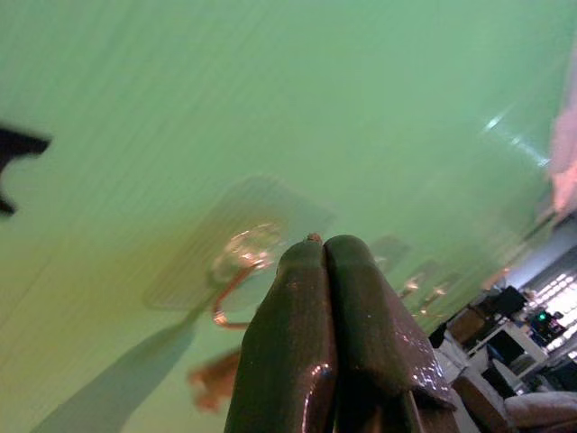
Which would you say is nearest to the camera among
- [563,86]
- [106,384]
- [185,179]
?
[185,179]

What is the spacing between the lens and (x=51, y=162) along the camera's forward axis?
0.212ft

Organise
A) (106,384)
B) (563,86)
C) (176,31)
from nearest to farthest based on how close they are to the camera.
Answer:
(176,31) → (106,384) → (563,86)

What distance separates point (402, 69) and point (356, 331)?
0.08 meters

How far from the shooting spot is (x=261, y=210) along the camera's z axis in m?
0.11

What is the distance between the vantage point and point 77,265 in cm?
8.5

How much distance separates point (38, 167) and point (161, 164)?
2.3 centimetres

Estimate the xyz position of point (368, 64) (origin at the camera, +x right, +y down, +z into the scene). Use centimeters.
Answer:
(2.0, -4.0, 9.6)

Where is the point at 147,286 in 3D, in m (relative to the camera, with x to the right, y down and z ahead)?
(-0.041, 0.020, 0.105)

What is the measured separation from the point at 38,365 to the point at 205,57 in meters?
0.10

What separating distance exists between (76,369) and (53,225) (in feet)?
0.21

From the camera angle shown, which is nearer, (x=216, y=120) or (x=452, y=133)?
(x=216, y=120)

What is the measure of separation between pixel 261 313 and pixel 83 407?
0.331 ft

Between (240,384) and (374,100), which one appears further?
(374,100)

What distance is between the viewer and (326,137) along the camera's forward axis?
106mm

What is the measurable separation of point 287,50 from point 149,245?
5.8 cm

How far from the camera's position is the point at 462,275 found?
423mm

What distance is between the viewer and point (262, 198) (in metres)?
0.11

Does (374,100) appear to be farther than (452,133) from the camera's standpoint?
No

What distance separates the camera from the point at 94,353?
11.3 centimetres

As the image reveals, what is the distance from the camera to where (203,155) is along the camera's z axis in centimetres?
8.5

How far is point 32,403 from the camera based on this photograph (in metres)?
0.11

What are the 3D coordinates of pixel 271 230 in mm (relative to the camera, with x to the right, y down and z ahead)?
(-7, 4, 123)
